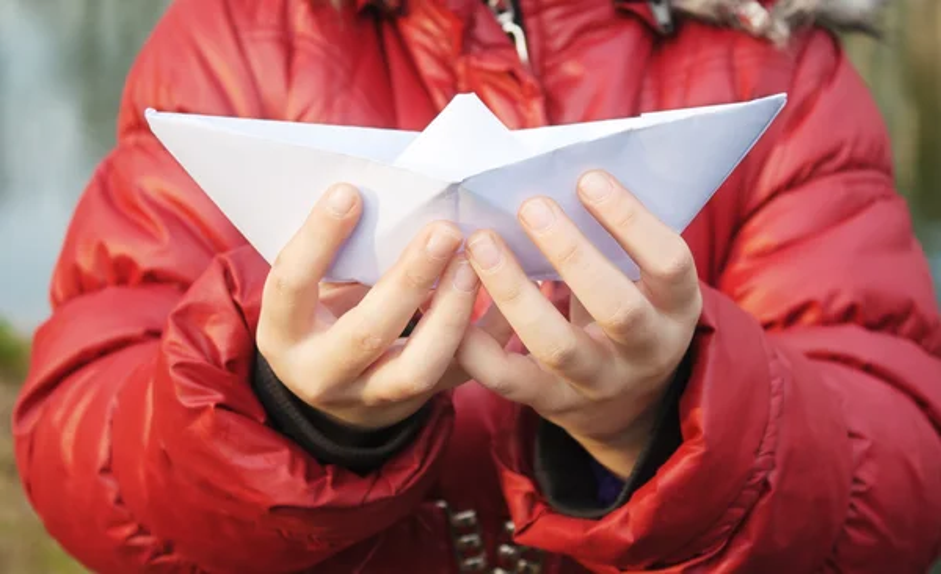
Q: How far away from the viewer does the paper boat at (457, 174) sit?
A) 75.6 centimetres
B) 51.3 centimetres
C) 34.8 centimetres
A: B
